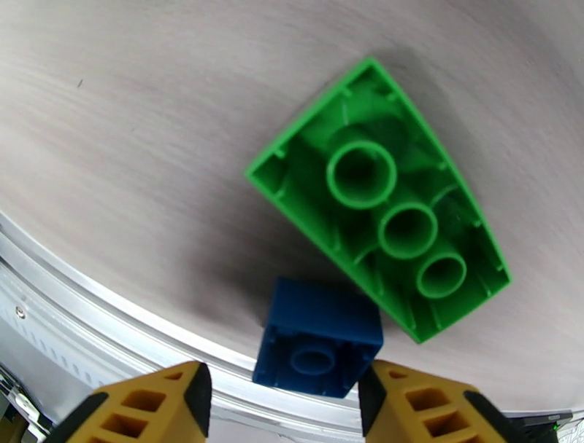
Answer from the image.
How far is pixel (523, 223) from where the picture was taken in m? around 0.075 metres
How far is pixel (214, 132) from where the picture was taken in m? around 0.074 metres
In this picture, how far from the camera is pixel (387, 304) in m? around 0.067 metres
